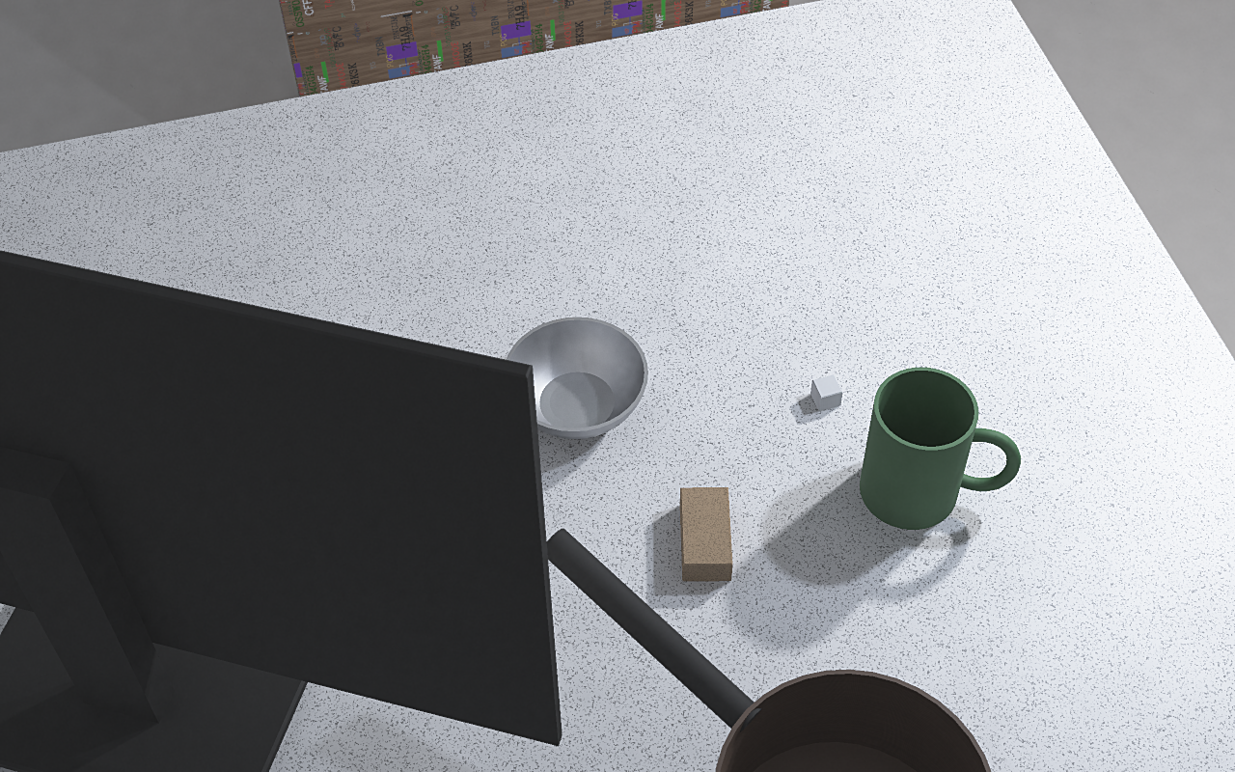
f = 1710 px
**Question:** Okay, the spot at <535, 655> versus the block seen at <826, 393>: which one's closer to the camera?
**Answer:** the spot at <535, 655>

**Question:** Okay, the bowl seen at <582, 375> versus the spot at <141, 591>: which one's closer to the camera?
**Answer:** the spot at <141, 591>

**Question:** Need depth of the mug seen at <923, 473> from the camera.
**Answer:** 119 centimetres

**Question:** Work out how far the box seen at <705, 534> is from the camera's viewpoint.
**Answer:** 122 centimetres

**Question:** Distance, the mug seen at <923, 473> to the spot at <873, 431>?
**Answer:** 5 centimetres

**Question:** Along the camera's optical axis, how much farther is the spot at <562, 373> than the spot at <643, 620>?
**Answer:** 26 centimetres

